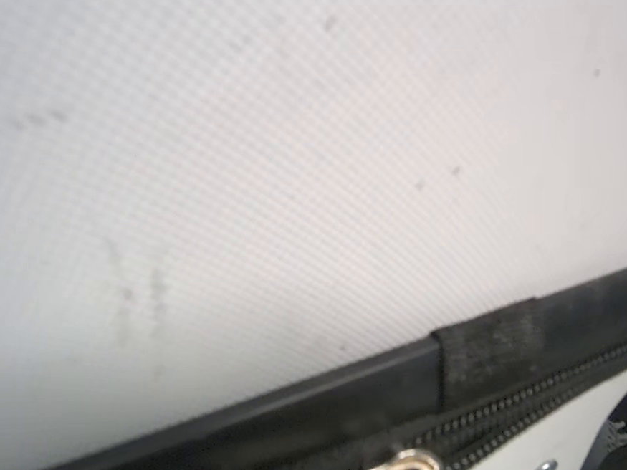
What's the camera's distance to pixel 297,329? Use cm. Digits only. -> 6.6
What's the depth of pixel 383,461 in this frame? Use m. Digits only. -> 0.075
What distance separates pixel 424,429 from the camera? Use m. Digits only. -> 0.076
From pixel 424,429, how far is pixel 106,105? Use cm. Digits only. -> 6.2
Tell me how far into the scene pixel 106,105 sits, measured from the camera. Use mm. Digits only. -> 49
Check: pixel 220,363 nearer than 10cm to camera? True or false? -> True
